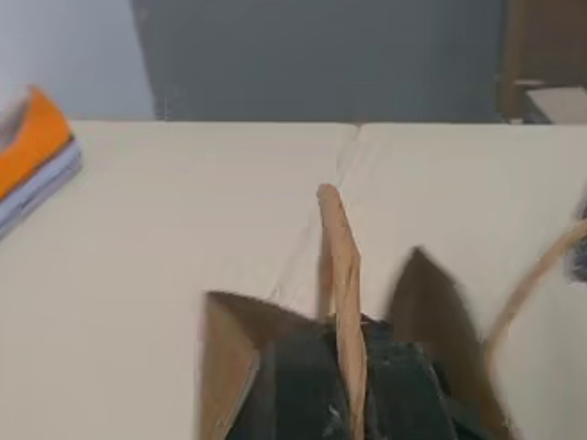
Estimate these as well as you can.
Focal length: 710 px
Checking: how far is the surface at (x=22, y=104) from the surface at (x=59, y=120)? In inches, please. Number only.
1.3

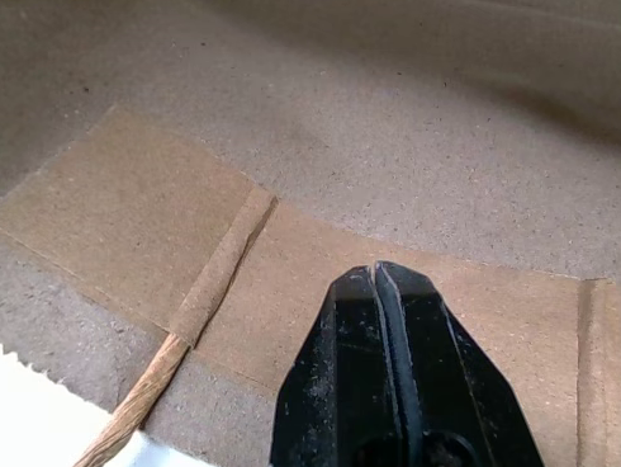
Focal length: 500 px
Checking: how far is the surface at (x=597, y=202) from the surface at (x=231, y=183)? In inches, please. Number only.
4.5

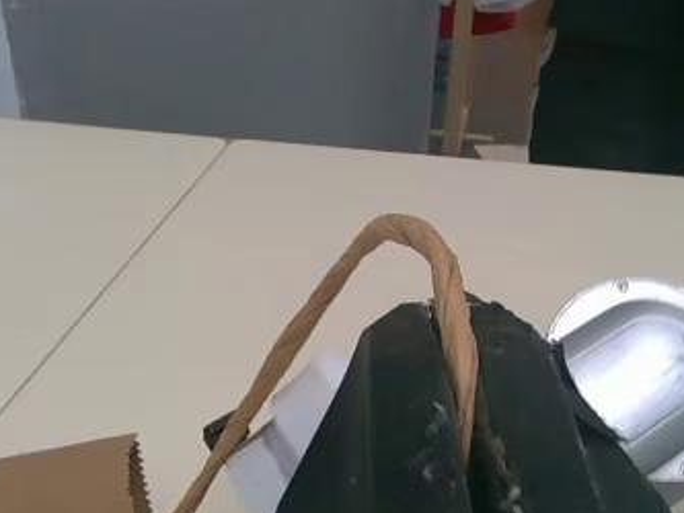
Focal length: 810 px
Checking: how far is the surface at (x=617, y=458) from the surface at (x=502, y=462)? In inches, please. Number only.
0.4

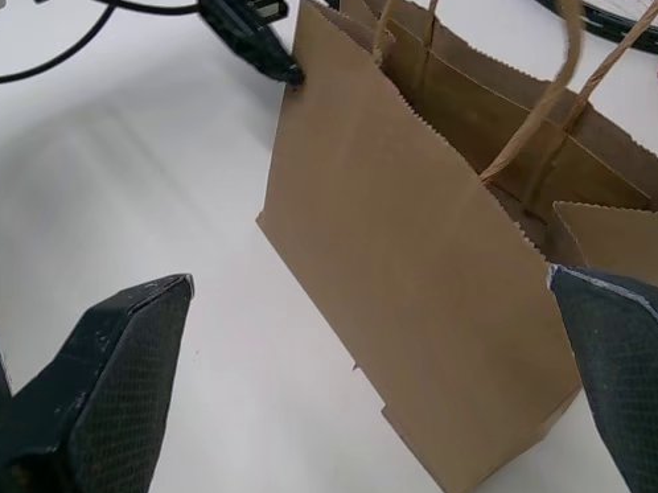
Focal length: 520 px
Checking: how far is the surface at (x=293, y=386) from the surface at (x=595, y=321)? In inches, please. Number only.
8.7

